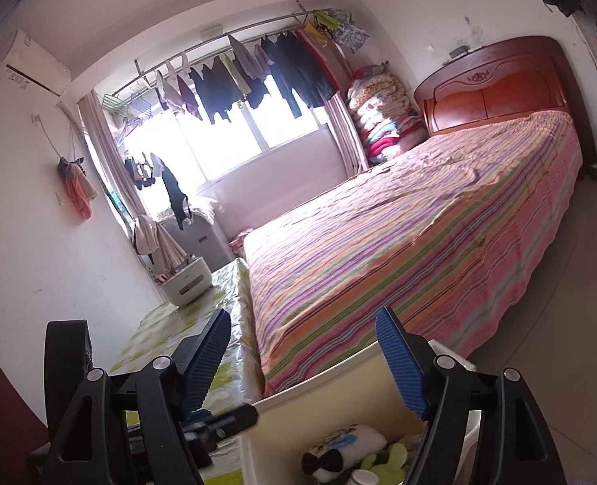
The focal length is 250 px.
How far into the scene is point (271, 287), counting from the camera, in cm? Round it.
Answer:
59 cm.
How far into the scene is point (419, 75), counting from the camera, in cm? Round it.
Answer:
185 cm.
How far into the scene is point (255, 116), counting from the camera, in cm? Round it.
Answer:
269 cm.
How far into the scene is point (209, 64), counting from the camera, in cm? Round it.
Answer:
198 cm.
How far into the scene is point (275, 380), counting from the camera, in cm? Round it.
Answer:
35 cm.
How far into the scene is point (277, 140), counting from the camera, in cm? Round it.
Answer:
282 cm.
